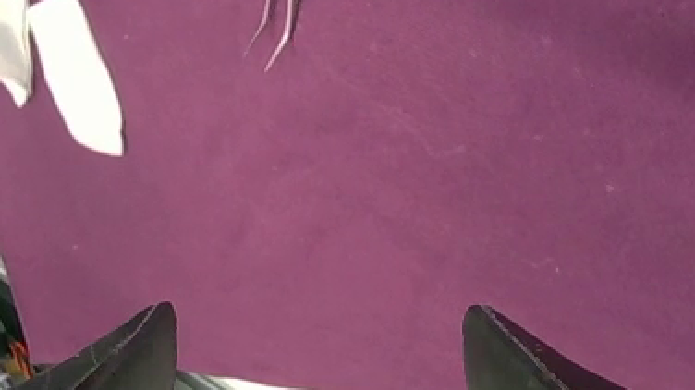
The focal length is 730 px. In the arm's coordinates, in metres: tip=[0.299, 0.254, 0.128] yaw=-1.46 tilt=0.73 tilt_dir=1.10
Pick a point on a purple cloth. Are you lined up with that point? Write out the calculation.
Purple cloth: at (583, 95)
Where the gripper would land if it went straight down: (538, 153)
Offset right in the image ≈ 0.011 m
Offset up in the image ≈ 0.022 m
Image right, in the arm's axes = (cos(yaw), sin(yaw)) = (cos(-1.46), sin(-1.46)) = (0.111, -0.994)
Image up, in the arm's axes = (-sin(yaw), cos(yaw)) = (0.994, 0.111)
Move = offset right × image right + offset up × image up = 0.011 × (0.111, -0.994) + 0.022 × (0.994, 0.111) = (0.023, -0.008) m
Target = tip + move = (0.299, 0.254) + (0.023, -0.008) = (0.322, 0.246) m
Length of the move = √(0.023² + (-0.008)²) = 0.024 m
Lined up (within 0.02 m)? 0.024 ≥ 0.02, so no
